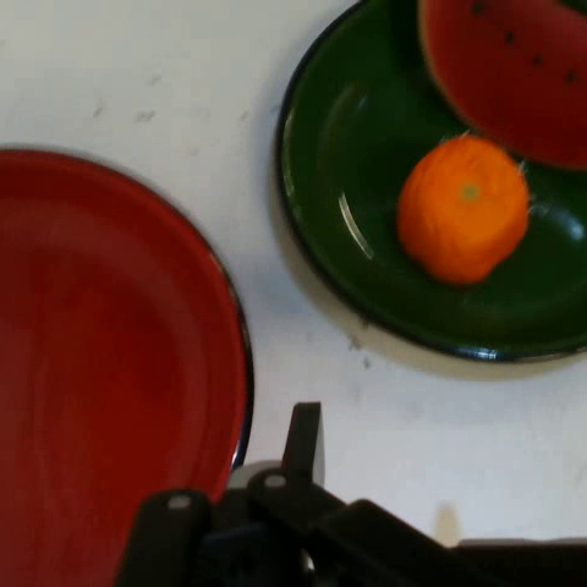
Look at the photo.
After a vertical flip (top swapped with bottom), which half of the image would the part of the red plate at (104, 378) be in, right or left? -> left
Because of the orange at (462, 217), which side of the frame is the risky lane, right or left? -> right
